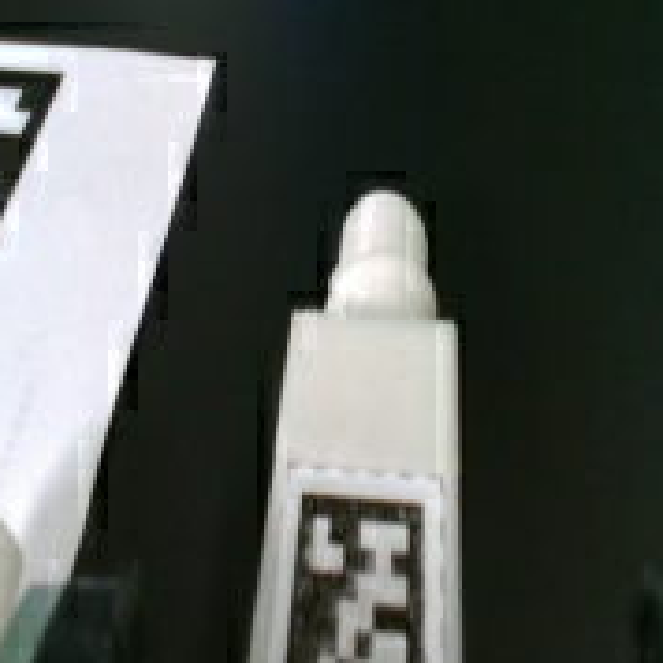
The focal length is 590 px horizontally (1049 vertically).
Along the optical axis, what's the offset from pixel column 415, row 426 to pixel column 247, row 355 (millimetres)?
49 millimetres
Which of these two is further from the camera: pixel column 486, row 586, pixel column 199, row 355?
Pixel column 199, row 355
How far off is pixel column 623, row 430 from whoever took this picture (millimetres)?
130 millimetres
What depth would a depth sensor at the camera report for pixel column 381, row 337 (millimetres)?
105 millimetres
